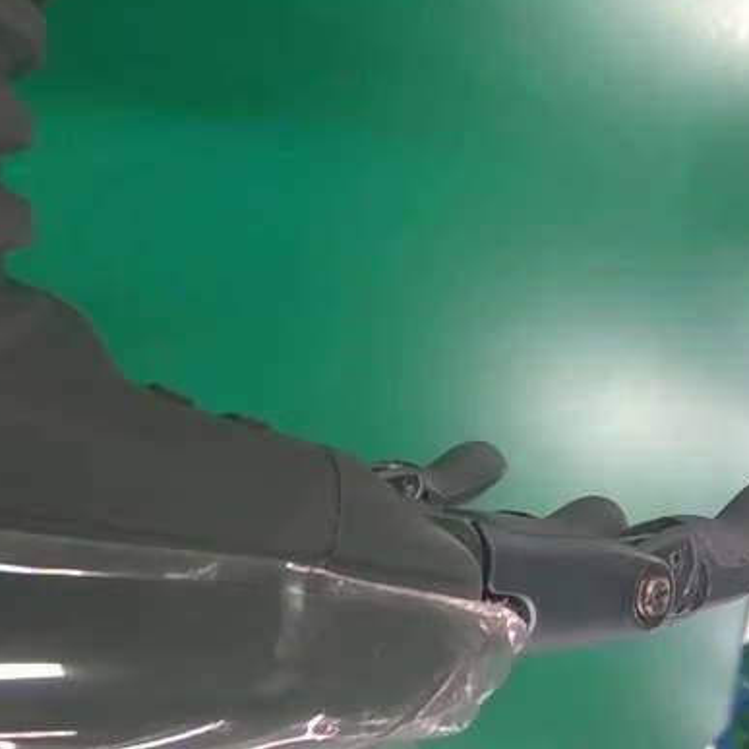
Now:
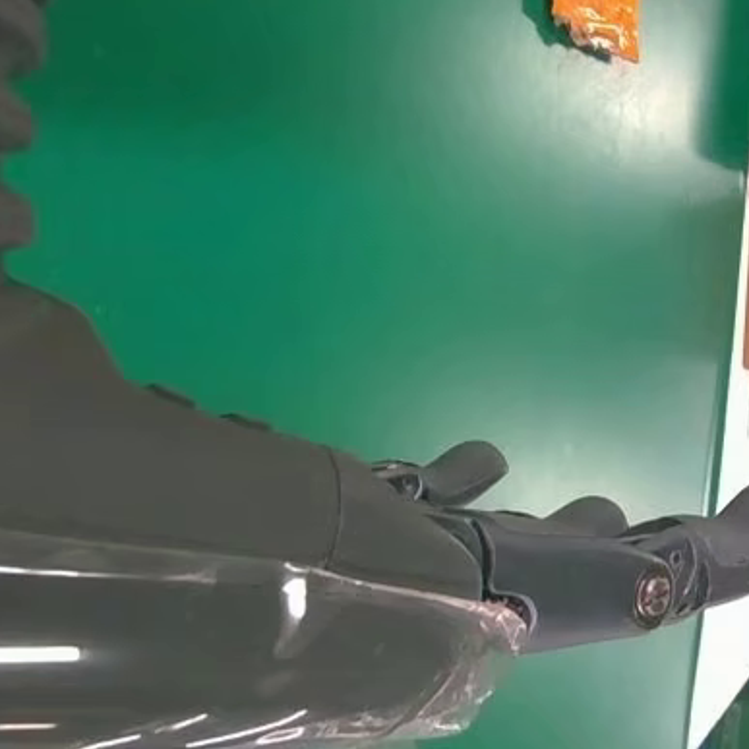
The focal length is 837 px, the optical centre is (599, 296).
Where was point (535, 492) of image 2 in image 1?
[630, 368]
